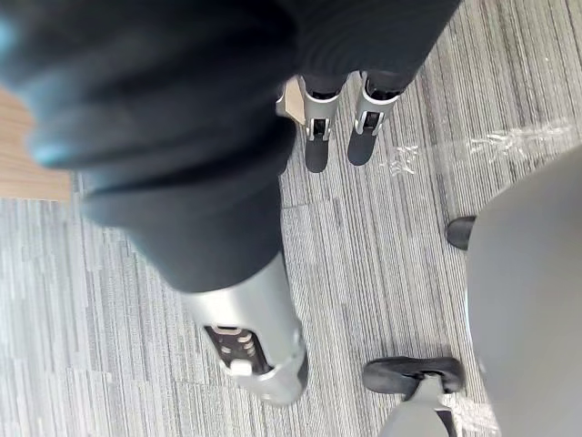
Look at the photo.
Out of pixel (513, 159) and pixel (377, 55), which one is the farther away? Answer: pixel (513, 159)
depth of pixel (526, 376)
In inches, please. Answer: 4.9 inches
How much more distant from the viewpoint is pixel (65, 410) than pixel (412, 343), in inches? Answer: 23.0 inches
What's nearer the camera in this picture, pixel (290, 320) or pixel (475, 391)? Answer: pixel (290, 320)
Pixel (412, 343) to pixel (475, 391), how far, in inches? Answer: 5.1 inches
